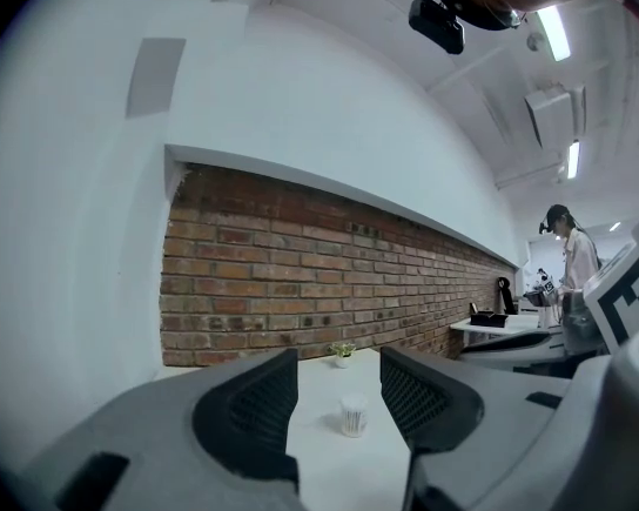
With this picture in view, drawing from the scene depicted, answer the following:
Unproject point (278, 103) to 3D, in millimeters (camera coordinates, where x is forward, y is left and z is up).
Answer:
(563, 167, 579)

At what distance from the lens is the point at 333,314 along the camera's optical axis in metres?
0.694

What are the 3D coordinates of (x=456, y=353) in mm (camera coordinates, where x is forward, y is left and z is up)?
(1077, -1102, -800)

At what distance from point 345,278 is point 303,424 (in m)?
0.551

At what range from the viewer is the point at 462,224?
1.076m

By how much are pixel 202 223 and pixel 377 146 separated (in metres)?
0.821

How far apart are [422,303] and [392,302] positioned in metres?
0.276

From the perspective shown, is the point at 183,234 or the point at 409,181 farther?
the point at 409,181

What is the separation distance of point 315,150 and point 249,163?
236mm

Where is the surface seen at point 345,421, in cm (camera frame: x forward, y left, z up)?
(24.9, -4.1, -30.5)

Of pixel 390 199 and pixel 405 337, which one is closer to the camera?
pixel 390 199

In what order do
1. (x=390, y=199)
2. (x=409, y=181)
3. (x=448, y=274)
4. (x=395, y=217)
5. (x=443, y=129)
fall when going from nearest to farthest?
(x=390, y=199) → (x=409, y=181) → (x=395, y=217) → (x=448, y=274) → (x=443, y=129)

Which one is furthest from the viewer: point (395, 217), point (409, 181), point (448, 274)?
point (448, 274)

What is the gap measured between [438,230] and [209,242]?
1.294m

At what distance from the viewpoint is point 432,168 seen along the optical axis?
0.990 meters

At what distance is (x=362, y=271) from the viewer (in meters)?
0.789

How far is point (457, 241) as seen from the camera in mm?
1292

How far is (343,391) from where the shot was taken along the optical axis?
40.0 cm

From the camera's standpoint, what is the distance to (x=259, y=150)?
51.1cm

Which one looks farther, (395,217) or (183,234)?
(395,217)

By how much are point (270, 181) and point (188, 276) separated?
452mm

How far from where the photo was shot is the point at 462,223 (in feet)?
3.557

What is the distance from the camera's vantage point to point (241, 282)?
57.4 cm
